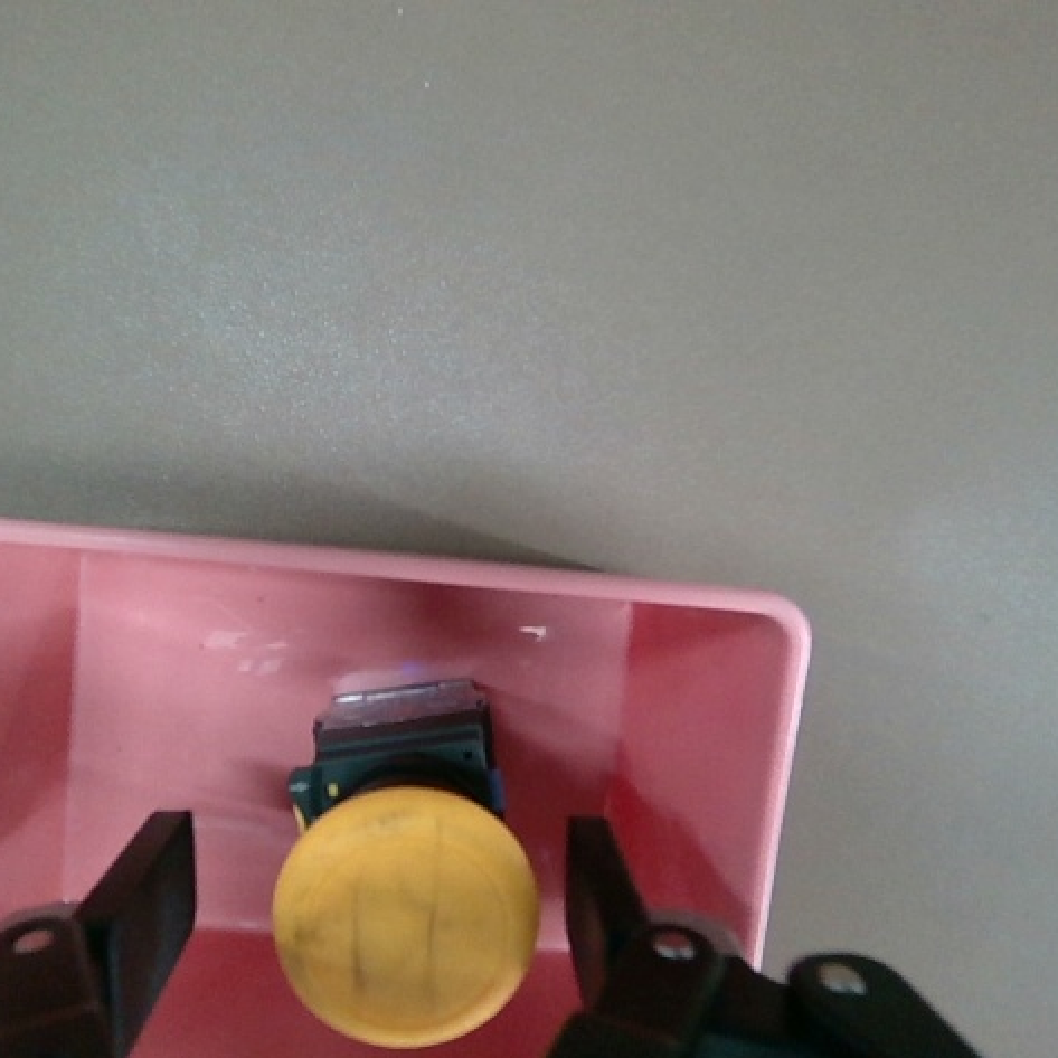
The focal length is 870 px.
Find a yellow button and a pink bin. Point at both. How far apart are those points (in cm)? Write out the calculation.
Yellow button: pixel (405, 893), depth ≈ 12.2 cm
Pink bin: pixel (59, 683), depth ≈ 18.9 cm
Gap across the image ≈ 8.1 cm
Depth gap = 18.9 - 12.2 = 6.7 cm
Distance = sqrt(gap across the image^2 + depth gap^2) = sqrt(8.1^2 + 6.7^2) = 10.5 cm
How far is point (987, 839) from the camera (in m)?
0.212
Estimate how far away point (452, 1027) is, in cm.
12.2
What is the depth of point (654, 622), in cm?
18.9
